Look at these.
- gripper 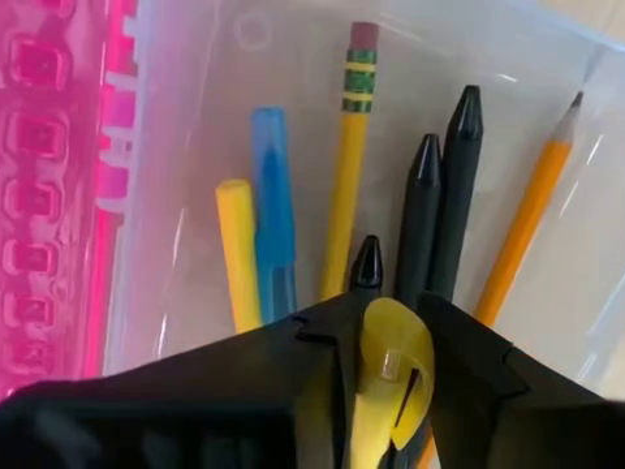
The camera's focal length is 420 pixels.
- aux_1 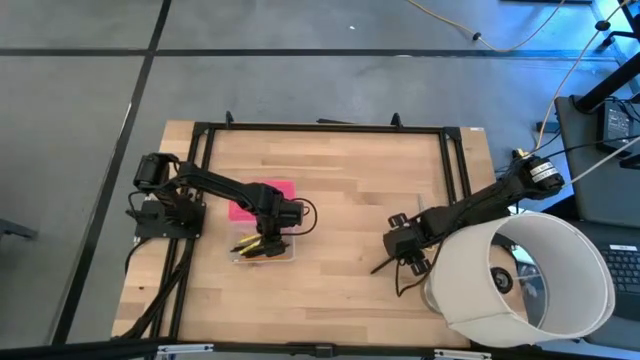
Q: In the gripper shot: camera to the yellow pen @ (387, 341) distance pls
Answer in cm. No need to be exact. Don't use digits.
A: Nine centimetres
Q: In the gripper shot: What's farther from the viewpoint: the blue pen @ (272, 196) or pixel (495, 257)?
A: Pixel (495, 257)
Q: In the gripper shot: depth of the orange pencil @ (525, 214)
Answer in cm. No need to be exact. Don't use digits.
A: Fourteen centimetres
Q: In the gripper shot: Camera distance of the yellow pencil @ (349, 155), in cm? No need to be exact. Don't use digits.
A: Twelve centimetres
